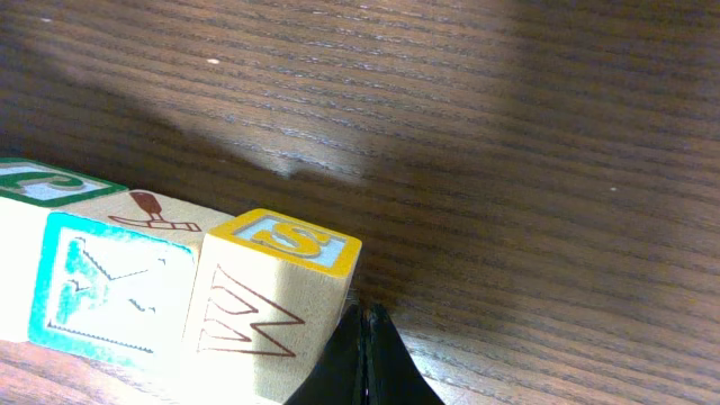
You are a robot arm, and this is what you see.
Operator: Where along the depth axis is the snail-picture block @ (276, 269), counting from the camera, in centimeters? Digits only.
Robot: 7.2
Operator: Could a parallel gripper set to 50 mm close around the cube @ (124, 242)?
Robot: Yes
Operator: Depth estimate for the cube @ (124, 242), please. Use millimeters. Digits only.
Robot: 74
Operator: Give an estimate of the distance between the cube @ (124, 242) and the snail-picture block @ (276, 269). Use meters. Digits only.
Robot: 0.032
